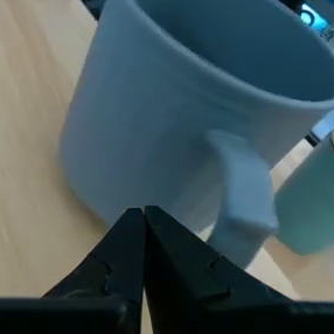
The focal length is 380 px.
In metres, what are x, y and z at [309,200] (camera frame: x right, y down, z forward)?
(0.139, 0.033, 0.403)

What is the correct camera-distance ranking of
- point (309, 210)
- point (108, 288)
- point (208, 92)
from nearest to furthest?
1. point (108, 288)
2. point (208, 92)
3. point (309, 210)

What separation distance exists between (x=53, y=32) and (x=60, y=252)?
0.160 meters

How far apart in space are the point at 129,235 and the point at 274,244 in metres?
0.382

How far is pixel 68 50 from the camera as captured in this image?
0.235 meters

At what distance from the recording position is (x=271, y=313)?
43 millimetres

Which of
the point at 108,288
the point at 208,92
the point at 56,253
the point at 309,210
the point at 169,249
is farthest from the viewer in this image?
the point at 309,210

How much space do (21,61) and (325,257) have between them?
0.396 m

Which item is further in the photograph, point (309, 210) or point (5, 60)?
point (309, 210)

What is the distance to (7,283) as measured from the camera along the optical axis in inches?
5.04

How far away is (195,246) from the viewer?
77mm

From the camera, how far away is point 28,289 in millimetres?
131

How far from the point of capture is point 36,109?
18.9cm

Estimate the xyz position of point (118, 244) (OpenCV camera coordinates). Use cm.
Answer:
(-1.0, 1.6, 7.6)

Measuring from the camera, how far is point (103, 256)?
0.070m

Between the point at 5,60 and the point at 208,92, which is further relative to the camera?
the point at 5,60

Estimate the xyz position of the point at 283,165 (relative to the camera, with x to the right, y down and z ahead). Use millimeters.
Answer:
(156, -3, 548)

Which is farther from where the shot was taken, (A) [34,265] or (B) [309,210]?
(B) [309,210]

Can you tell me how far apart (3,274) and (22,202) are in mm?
32

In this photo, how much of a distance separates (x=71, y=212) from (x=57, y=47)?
0.403 ft

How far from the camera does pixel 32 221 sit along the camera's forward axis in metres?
0.147

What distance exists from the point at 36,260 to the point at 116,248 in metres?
0.079

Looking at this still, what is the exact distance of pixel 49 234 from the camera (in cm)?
14.8
